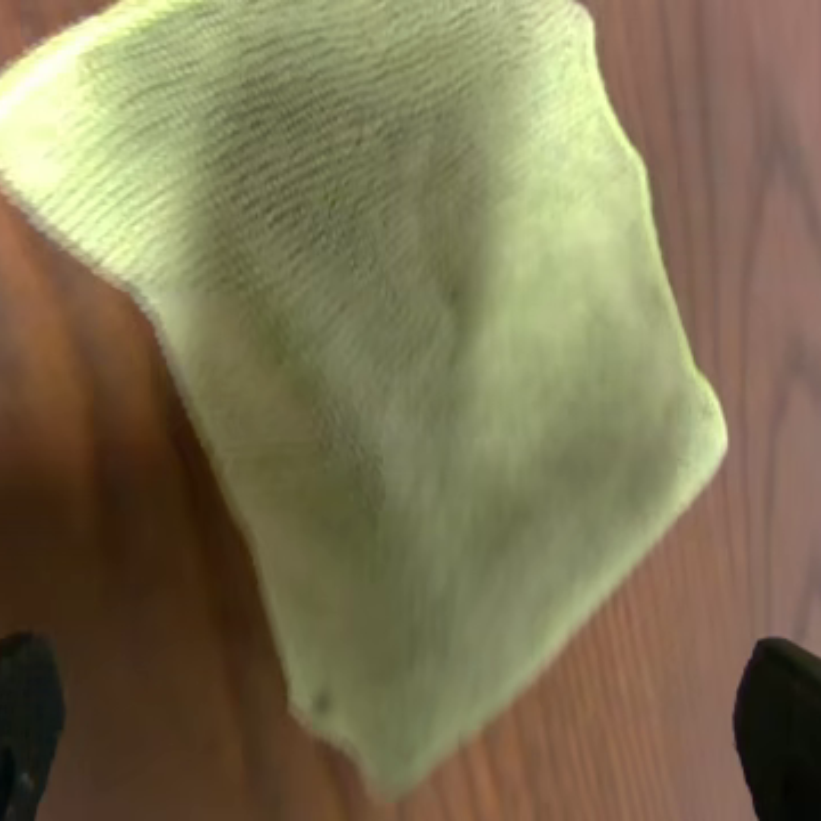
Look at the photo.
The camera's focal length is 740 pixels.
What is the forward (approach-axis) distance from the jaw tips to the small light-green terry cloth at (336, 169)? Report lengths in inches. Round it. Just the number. 4
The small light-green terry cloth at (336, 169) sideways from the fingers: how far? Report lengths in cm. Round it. left 1
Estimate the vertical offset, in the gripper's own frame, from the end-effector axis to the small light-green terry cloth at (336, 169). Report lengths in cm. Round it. up 5
